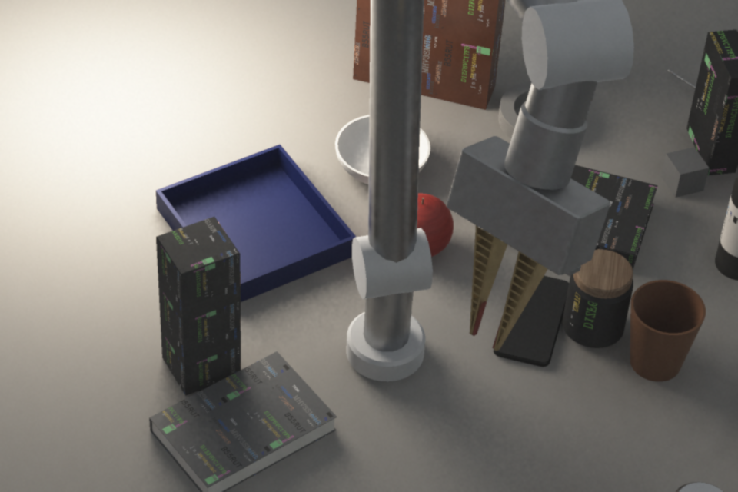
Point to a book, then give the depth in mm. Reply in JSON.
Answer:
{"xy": [242, 424], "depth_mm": 2161}

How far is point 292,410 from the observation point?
2178 millimetres

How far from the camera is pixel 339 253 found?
237.0 centimetres

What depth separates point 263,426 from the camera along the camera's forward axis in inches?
85.07

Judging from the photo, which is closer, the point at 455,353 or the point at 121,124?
the point at 455,353

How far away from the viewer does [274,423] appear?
2164mm

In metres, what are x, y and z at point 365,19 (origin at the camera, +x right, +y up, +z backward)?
(-0.005, 0.307, -2.550)

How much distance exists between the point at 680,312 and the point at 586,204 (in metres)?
0.62

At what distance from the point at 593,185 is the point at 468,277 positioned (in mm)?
219

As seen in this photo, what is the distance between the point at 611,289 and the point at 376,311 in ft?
0.93

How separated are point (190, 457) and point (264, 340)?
21.7cm

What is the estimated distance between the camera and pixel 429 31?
2531 millimetres

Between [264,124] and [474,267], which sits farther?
[264,124]

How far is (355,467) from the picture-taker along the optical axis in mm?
2157

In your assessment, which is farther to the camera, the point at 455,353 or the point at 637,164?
the point at 637,164

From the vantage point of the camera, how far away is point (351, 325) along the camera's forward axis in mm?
2263

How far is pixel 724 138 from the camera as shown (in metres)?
2.48

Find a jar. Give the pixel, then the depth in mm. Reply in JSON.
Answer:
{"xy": [599, 300], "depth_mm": 2236}

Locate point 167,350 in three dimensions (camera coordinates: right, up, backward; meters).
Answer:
(-0.238, -0.124, -2.224)
